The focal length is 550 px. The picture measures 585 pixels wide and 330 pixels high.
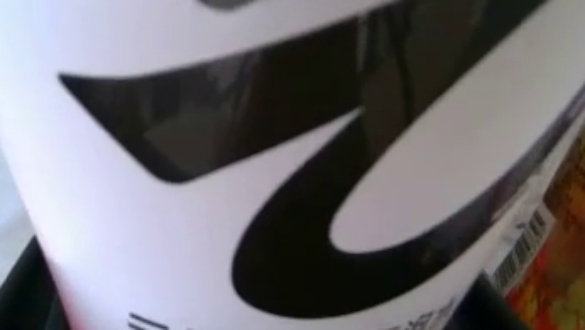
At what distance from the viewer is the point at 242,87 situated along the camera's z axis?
0.136 ft

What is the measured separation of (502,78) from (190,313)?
36mm

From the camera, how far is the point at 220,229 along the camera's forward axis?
0.162ft

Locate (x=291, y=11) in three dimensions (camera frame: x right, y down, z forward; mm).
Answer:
(0, -10, 39)

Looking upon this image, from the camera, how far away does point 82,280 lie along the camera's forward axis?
2.32 inches

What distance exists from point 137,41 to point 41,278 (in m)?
0.065

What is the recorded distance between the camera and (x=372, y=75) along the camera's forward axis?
0.140 feet

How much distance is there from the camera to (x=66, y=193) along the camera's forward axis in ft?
0.162

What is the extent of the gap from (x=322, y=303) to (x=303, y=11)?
0.099 feet

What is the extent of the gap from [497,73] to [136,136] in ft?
0.092

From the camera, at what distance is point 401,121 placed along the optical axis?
0.046 meters

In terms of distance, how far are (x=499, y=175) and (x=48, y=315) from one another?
0.222 ft

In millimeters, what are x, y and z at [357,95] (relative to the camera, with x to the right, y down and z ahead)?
(5, -5, 43)

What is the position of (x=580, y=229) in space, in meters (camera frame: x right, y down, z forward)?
(0.056, 0.013, 0.119)

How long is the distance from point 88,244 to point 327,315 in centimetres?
2.6

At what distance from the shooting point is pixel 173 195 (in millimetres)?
47

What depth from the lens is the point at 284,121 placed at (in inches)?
1.71

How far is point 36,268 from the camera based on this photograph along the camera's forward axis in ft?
0.291
